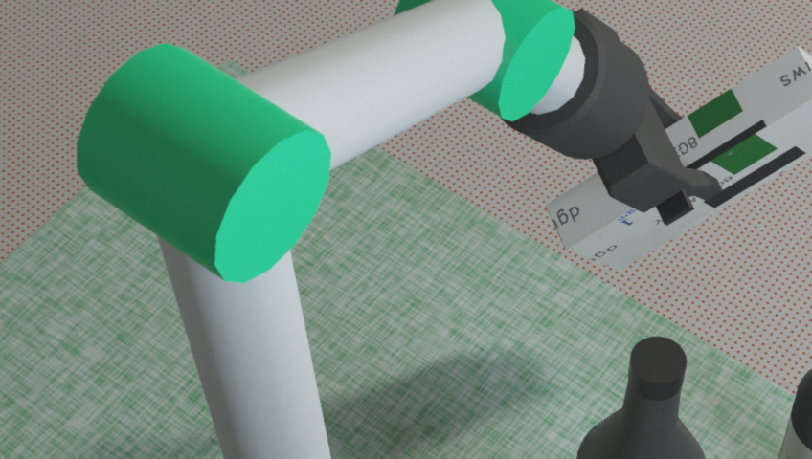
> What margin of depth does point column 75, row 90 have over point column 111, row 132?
185.6 cm
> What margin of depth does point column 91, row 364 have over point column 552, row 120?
34.8 cm
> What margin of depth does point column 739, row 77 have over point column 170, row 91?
184.1 cm
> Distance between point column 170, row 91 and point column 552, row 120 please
36.5 cm
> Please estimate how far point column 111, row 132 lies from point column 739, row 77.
193.2 cm
